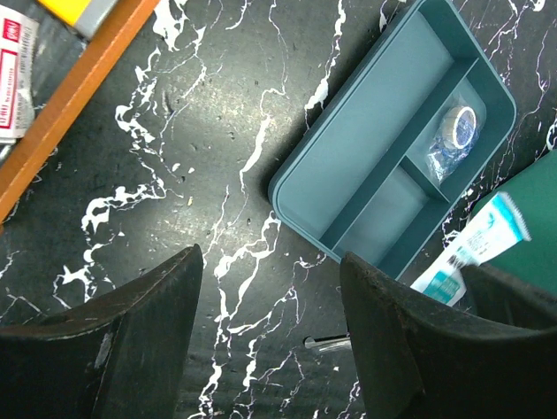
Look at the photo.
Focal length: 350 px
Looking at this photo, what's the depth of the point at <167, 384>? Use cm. Roughly 10.3 centimetres from the viewpoint.
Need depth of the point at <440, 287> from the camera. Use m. About 0.243 metres.
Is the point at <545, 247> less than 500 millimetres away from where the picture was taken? Yes
